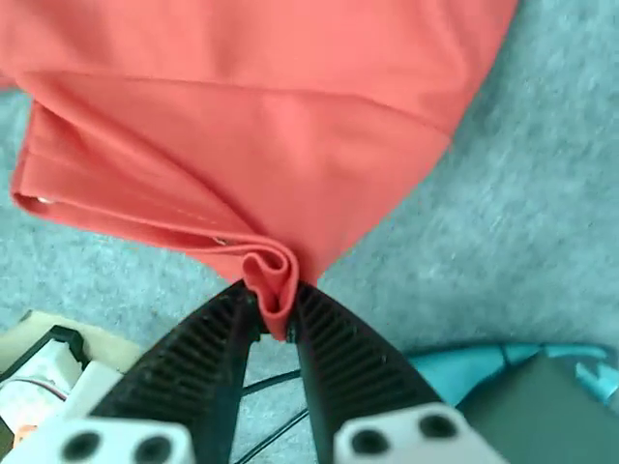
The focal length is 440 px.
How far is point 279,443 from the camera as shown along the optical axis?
0.901 ft

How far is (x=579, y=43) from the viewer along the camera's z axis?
6.56 inches

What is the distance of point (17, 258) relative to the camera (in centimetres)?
22.6

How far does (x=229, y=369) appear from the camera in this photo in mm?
97

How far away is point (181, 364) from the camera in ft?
0.308

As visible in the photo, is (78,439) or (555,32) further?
(555,32)

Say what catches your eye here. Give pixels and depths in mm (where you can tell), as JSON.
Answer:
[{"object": "red shirt", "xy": [243, 107]}, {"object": "teal shirt", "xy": [484, 362], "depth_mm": 214}]

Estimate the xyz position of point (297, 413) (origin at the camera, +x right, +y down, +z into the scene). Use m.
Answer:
(-0.004, 0.112, 0.262)

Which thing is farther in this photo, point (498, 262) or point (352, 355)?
point (498, 262)

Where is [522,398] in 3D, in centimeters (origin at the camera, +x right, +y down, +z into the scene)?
(9.7, 7.6, 19.5)

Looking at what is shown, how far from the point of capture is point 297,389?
25.4cm

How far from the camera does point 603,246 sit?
0.201 meters

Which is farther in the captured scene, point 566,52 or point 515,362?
point 515,362

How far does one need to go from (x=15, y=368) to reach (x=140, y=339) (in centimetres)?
8.1

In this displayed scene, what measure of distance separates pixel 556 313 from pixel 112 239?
0.730 ft

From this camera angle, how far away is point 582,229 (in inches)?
7.82

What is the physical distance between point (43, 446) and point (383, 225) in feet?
0.525
